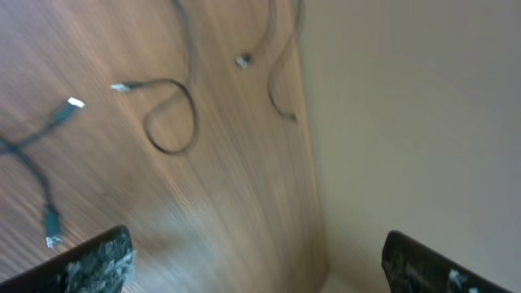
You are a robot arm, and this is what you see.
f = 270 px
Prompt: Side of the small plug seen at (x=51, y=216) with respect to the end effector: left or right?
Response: left

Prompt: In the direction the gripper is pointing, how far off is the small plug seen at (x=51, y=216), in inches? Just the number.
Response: 6.4

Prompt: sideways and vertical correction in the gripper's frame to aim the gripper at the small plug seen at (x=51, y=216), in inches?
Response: left: 9.5; down: 5.2

